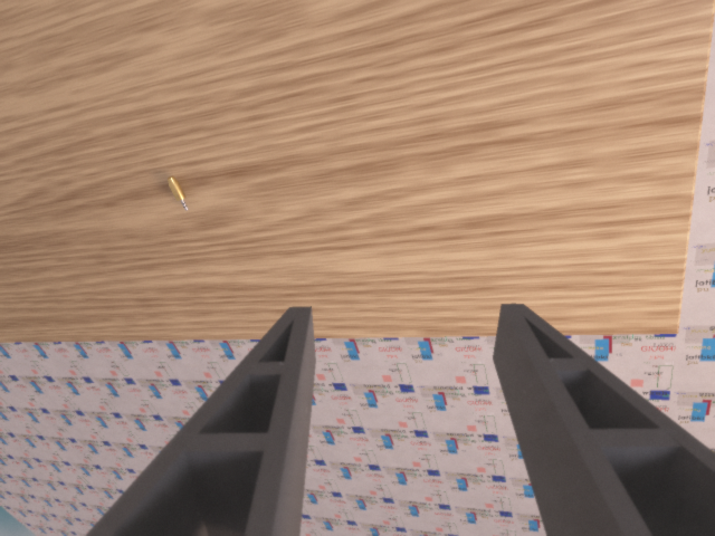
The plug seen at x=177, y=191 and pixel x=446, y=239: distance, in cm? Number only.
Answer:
27.2
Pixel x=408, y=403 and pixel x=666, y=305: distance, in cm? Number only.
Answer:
157.7
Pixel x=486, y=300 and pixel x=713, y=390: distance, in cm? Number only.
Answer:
143.9
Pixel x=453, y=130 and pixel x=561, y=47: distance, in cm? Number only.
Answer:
9.4
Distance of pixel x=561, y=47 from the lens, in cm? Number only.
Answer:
33.9
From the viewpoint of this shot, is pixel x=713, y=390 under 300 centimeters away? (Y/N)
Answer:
Y.
